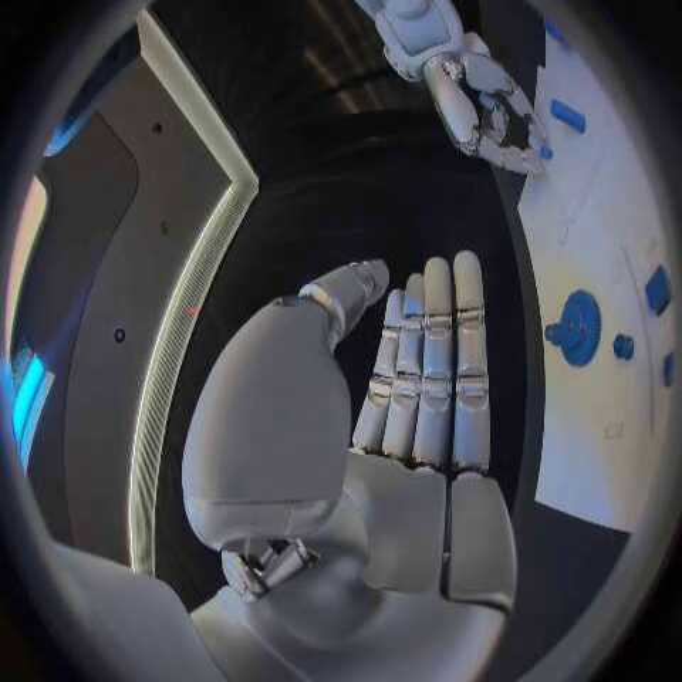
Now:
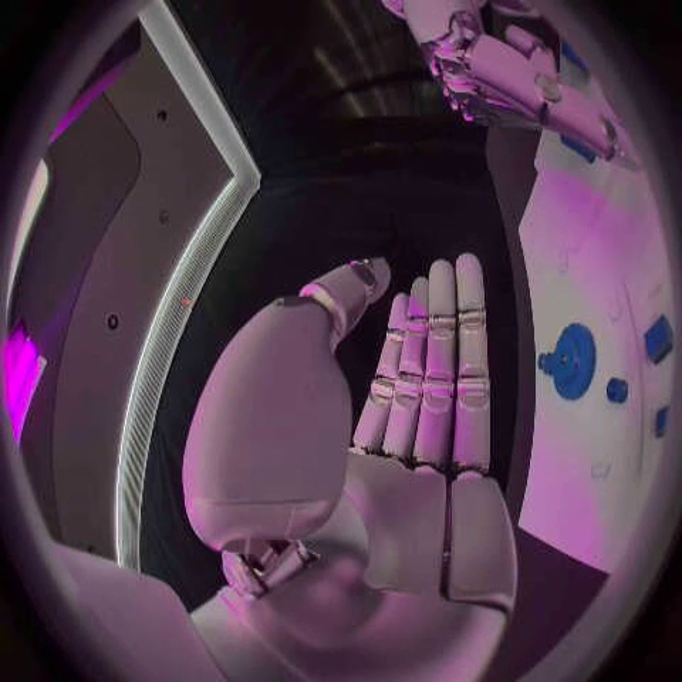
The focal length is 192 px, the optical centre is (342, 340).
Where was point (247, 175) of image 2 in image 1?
[246, 180]
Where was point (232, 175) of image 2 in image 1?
[230, 182]
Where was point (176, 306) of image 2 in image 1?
[182, 314]
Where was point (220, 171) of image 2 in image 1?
[218, 178]
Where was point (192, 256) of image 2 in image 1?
[195, 265]
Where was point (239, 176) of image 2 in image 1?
[237, 182]
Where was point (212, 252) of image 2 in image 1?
[214, 259]
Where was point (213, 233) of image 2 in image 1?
[215, 241]
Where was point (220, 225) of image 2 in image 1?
[221, 232]
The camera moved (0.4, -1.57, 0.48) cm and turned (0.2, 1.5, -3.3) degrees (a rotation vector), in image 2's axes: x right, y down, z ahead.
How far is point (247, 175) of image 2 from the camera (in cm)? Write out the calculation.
In image 1: (246, 180)
Lens distortion: too large to triangulate
Depth ≈ 129.1 cm
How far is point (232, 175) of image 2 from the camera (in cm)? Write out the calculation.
In image 1: (230, 182)
Lens distortion: too large to triangulate
Depth ≈ 122.4 cm
